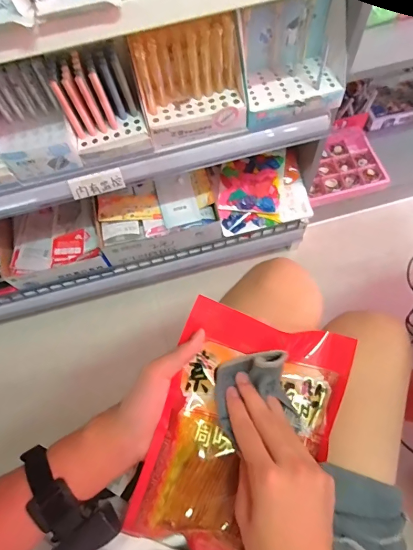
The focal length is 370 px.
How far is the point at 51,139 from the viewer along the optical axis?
0.568 meters

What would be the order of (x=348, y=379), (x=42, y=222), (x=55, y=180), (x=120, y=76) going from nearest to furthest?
(x=348, y=379) < (x=120, y=76) < (x=55, y=180) < (x=42, y=222)

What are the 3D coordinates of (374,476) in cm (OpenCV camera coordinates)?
(18.0, 21.5, 39.5)

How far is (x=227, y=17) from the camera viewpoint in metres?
0.531

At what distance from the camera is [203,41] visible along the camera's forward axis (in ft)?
1.780

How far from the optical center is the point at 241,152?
2.235 ft

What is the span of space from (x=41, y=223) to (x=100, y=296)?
25.5 cm

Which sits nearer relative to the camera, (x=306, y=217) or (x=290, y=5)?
(x=290, y=5)

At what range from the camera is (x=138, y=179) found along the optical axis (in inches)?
26.38

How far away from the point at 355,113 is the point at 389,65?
40.0 cm

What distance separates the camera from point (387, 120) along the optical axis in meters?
1.094

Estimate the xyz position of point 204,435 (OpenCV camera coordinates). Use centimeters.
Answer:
(-0.2, 16.3, 37.5)

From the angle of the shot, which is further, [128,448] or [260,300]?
[260,300]

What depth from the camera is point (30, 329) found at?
1067 mm

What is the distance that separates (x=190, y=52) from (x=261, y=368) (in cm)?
47.0

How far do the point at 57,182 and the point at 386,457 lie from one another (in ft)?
2.020

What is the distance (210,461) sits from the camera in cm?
37.5

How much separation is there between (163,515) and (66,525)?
9.1cm

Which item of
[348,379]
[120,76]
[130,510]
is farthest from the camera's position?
[120,76]

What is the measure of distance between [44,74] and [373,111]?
0.953 meters

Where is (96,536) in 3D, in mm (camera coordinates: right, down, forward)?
(-103, 246, 349)

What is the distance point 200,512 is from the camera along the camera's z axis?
0.372m

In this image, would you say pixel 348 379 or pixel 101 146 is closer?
pixel 348 379
